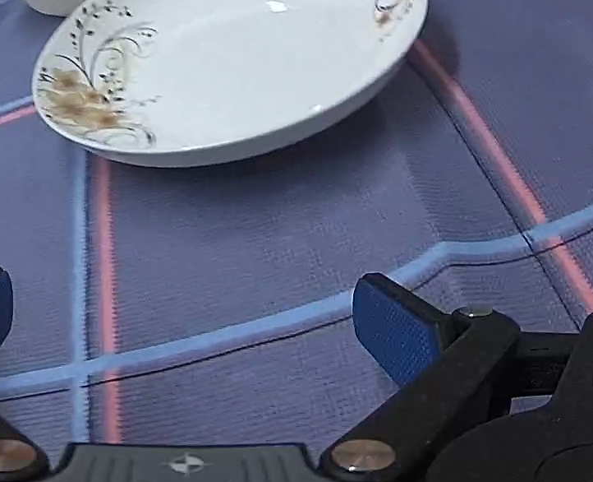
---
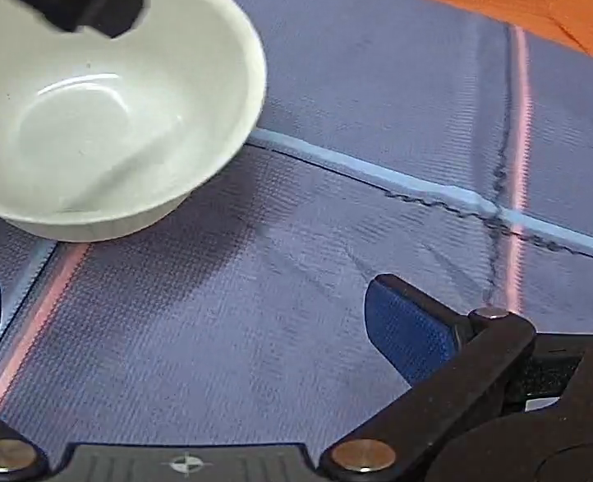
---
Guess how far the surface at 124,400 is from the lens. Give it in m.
0.168 m, roughly.
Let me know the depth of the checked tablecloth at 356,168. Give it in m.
About 0.224 m from the camera.
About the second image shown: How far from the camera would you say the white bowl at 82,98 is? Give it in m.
0.210 m.
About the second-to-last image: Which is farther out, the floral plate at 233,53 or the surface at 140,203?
The floral plate at 233,53 sits farther back.
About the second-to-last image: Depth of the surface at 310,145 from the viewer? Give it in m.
Approximately 0.233 m.
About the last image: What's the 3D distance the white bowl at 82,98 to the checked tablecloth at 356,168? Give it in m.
I get 0.104 m.
